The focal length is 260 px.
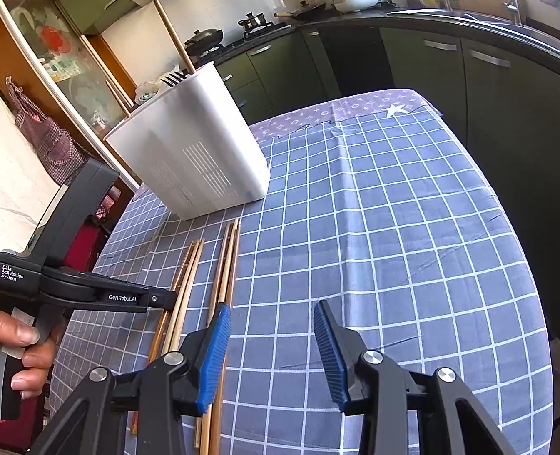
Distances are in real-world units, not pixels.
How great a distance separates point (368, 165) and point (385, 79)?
94.9cm

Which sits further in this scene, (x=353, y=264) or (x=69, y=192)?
(x=353, y=264)

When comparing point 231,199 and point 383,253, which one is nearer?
point 383,253

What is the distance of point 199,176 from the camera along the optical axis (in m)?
0.269

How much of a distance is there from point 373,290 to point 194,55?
1.988 metres

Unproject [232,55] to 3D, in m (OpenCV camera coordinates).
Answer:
(-0.292, -1.122, 1.377)

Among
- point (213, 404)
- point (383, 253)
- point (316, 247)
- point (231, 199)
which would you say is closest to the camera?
point (213, 404)

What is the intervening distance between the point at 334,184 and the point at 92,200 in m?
0.220

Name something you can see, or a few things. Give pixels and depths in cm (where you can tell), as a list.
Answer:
- forked utensil (171,80)
- table (396,244): 18.9 cm
- chopsticks (225,282): 22.7 cm

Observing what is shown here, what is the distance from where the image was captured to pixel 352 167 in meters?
0.270

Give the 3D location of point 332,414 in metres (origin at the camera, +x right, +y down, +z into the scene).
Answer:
(0.034, 0.115, 0.126)

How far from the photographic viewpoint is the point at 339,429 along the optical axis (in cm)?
11.7

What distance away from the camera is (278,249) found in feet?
0.770

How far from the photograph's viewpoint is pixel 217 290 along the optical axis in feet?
0.737

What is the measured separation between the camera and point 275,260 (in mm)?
227

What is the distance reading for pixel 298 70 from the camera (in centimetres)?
155.0

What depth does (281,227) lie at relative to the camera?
251mm

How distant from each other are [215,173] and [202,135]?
49 mm
